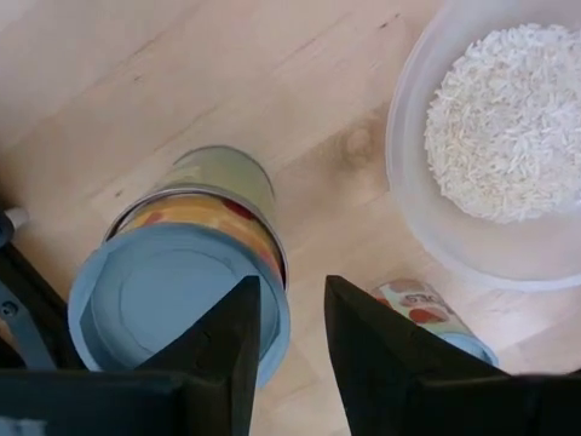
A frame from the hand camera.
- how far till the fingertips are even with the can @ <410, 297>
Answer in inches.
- 4.0 in
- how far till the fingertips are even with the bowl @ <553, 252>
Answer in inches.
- 4.6 in
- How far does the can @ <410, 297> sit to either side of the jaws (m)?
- right by 0.080 m
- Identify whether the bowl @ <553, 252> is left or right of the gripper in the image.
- right
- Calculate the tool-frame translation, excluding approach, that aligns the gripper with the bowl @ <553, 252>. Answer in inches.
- right by 6.7 in, then down by 1.6 in
